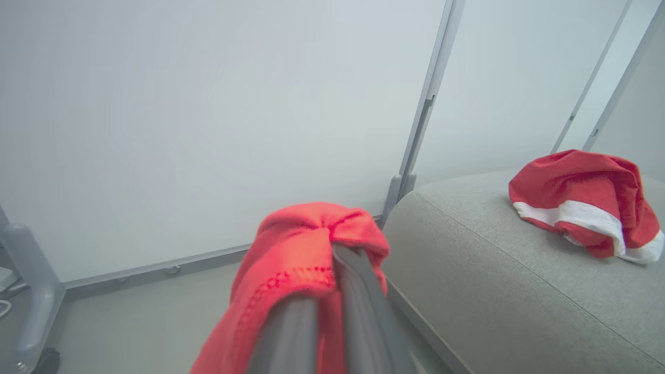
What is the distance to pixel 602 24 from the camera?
1014 mm

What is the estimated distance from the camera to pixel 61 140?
1.364 ft

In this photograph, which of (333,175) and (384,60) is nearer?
(384,60)

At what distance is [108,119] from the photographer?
43.7 centimetres

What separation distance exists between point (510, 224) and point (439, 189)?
159 millimetres

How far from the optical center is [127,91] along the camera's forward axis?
43.0cm

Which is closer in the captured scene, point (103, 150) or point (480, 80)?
point (103, 150)

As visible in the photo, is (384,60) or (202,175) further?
(384,60)

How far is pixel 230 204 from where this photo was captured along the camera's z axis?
0.638 meters

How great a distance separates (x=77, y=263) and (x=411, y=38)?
3.134 ft

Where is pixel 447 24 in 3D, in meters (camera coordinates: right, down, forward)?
(0.316, -0.485, 0.684)

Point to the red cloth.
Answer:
[296,255]

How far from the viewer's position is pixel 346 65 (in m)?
0.605

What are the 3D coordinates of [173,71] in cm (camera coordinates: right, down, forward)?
(-29.0, -23.2, 45.0)

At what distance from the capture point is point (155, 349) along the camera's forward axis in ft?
1.705

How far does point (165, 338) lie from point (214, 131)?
46.9 centimetres

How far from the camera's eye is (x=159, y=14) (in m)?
0.400

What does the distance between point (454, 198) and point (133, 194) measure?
2.192 feet
